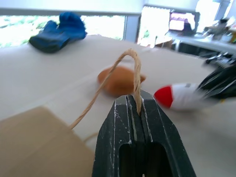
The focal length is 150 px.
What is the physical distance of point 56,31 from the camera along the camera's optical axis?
55.6cm

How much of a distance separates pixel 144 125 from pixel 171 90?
0.22 metres

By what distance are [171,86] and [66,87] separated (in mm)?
213

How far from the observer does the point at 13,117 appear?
0.21m

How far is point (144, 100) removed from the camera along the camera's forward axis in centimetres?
7.4

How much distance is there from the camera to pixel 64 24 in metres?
0.63

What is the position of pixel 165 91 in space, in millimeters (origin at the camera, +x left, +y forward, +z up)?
(-88, 269, -6)

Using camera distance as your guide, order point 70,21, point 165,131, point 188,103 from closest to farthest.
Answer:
point 165,131
point 188,103
point 70,21

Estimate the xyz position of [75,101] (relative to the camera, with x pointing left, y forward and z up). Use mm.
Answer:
(78, 271, -24)

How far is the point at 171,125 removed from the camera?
6.3cm

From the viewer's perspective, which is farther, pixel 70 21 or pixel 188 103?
pixel 70 21

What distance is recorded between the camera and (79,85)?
0.32 meters

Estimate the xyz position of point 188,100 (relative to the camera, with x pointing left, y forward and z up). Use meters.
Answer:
(-0.122, 0.249, -0.021)

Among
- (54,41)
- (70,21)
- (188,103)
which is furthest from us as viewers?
(70,21)

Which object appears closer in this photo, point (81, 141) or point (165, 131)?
point (165, 131)

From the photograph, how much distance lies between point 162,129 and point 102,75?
24.3 centimetres

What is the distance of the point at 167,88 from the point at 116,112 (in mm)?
224

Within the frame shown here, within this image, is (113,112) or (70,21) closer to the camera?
(113,112)

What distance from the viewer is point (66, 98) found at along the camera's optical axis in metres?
0.28

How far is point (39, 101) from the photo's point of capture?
260 millimetres

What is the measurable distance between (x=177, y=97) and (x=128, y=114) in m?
0.21

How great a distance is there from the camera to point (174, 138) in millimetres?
58
